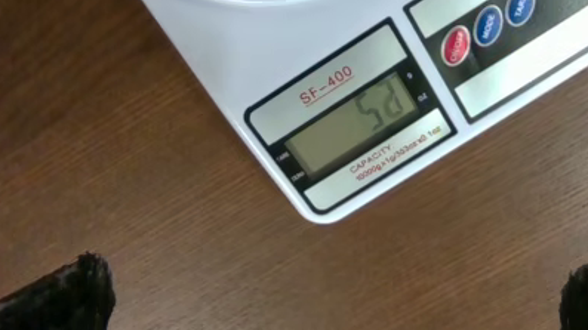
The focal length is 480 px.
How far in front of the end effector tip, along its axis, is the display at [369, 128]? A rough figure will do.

Roughly 0.10 metres.

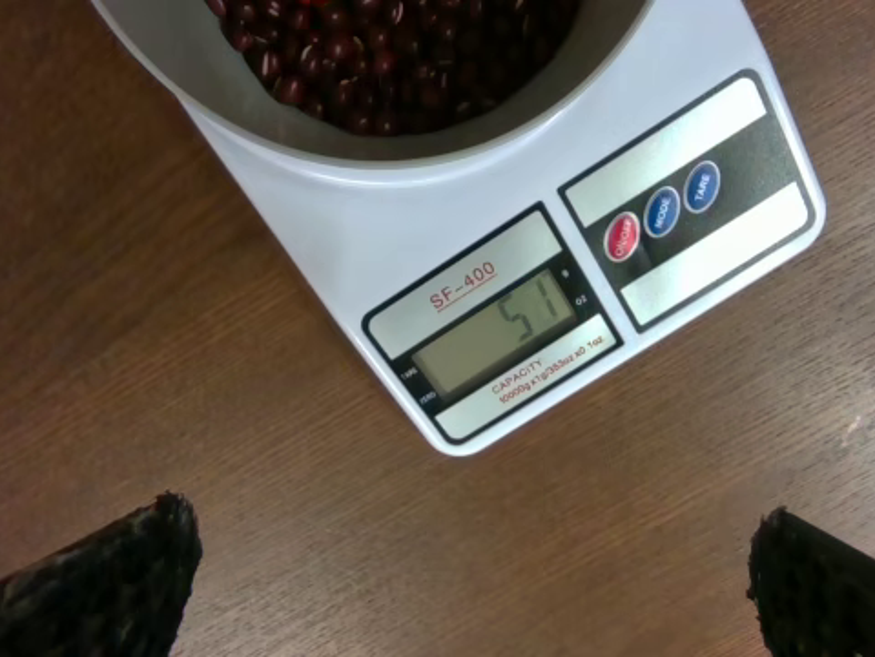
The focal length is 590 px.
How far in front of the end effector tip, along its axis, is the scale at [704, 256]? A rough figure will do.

Roughly 0.11 metres.

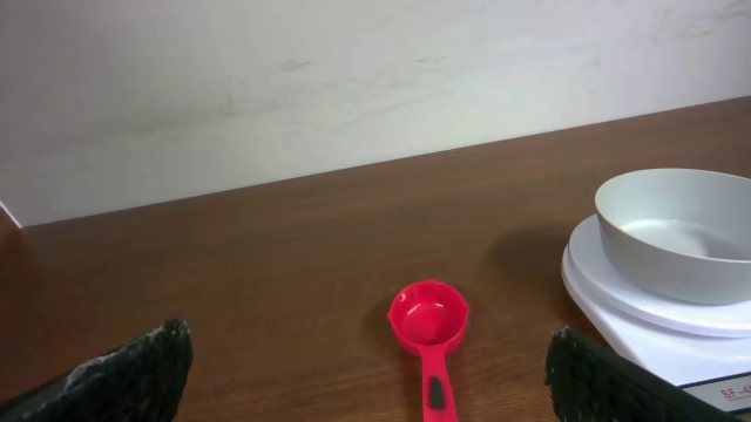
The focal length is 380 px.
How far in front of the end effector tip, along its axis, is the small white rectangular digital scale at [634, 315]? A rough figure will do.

Roughly 0.13 metres.

